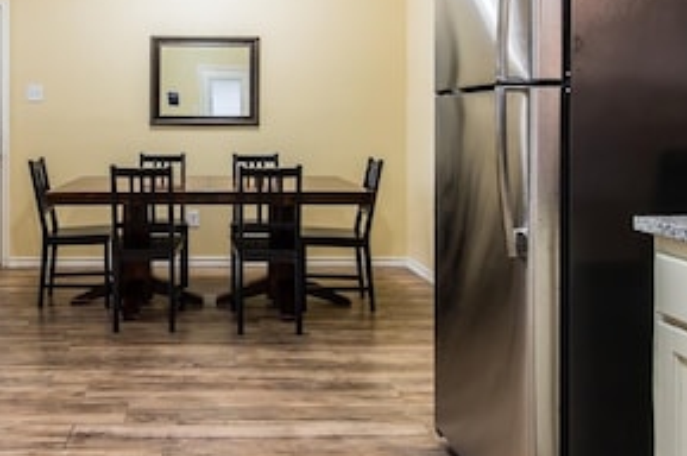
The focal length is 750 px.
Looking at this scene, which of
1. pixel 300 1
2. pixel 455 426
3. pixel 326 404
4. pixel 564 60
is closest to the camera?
pixel 564 60

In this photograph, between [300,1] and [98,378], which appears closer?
[98,378]

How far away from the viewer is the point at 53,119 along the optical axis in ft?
17.1

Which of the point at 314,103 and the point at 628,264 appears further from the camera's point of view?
the point at 314,103

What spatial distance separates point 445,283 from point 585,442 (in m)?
0.68

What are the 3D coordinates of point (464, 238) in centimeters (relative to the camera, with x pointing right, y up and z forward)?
(34, -2, 233)

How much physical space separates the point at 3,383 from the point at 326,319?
6.10 feet

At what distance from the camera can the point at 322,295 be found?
462 centimetres

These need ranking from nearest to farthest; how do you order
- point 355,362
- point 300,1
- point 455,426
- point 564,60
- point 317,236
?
point 564,60
point 455,426
point 355,362
point 317,236
point 300,1

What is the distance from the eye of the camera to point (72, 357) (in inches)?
133

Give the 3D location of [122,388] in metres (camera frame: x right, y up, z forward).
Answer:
(-0.91, -0.66, 3.04)

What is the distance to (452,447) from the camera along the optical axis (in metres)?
2.55

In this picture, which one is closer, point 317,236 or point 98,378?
point 98,378

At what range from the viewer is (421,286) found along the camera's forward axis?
5148mm

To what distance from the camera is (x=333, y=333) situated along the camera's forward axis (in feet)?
13.2

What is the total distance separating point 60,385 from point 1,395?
24cm

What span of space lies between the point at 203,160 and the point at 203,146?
0.35 feet

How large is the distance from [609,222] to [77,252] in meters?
4.29

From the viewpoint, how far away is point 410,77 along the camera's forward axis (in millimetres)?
5571

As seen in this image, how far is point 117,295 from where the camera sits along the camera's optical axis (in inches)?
146

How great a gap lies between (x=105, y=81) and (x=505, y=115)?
3.99 m

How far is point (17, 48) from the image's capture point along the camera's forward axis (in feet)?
16.7

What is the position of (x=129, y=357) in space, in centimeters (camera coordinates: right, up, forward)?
(-100, -60, 344)
